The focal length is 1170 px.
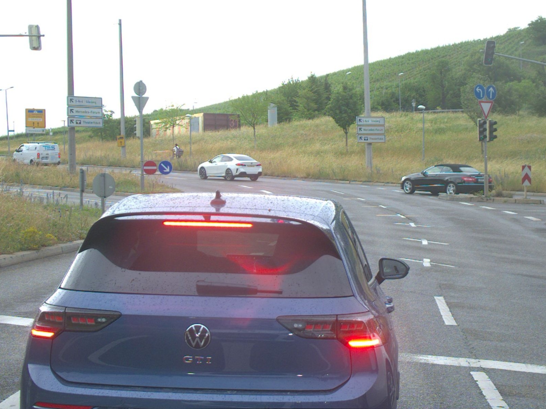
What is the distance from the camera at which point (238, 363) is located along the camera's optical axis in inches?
192

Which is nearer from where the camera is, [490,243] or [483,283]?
[483,283]

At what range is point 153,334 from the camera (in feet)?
16.1

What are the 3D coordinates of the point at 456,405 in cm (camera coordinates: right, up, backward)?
(129, -141, -824)

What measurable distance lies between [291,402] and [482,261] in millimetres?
17288

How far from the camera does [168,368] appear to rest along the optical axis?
4868mm

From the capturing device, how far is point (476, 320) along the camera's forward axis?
43.9 feet

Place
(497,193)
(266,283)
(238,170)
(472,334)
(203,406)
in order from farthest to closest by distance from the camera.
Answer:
(238,170)
(497,193)
(472,334)
(266,283)
(203,406)

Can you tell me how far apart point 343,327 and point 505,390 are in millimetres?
4305

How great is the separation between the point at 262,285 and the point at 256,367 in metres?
0.38

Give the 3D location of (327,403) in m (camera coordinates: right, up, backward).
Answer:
(0.23, -0.82, -4.84)

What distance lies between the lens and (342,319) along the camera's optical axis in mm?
4900

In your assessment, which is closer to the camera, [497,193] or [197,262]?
[197,262]

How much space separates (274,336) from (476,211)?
32.2 metres

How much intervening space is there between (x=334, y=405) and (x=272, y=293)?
535mm

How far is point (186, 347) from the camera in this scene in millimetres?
4859

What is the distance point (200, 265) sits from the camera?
16.5ft

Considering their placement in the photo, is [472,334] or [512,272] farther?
[512,272]

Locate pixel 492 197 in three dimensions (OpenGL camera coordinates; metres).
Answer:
(8.26, 0.27, -43.95)

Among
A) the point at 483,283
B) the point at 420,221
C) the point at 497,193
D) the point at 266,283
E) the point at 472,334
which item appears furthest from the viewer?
the point at 497,193

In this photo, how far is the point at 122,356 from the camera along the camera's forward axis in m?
4.89

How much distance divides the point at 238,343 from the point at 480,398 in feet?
13.6

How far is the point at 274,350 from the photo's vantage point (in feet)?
15.9
